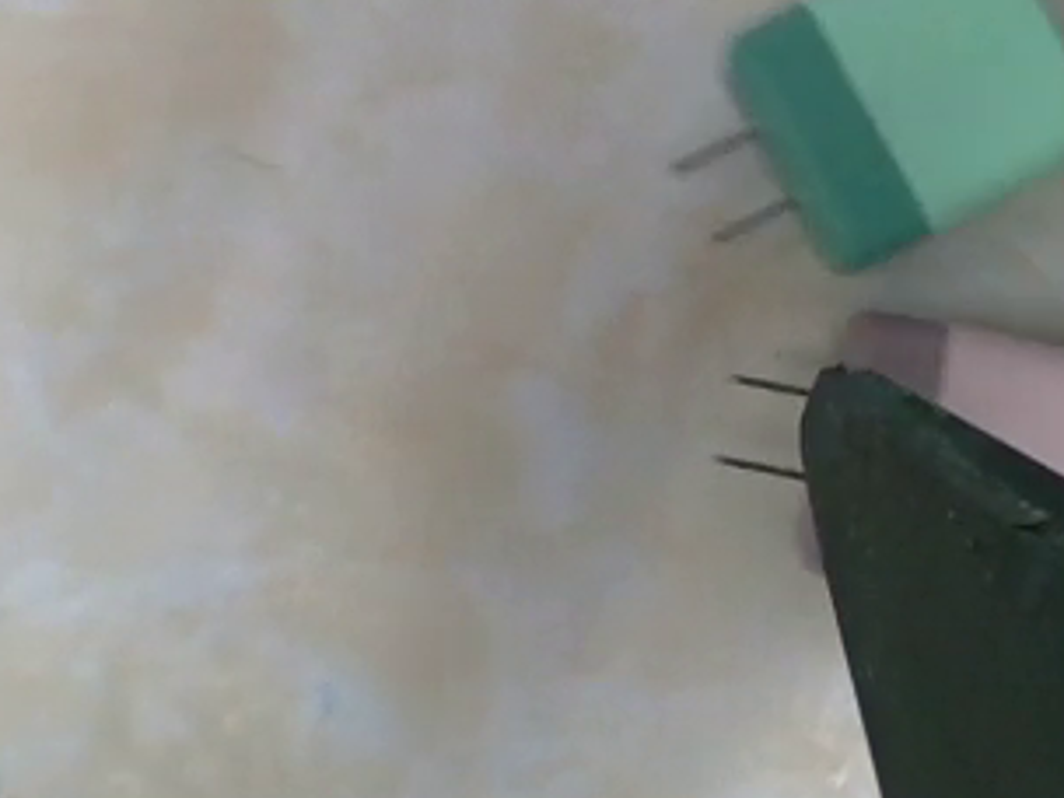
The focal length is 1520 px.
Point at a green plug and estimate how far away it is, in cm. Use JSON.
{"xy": [911, 92], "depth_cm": 22.9}
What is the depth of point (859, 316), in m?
0.240
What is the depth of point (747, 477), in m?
0.252
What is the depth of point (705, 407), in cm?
25.4
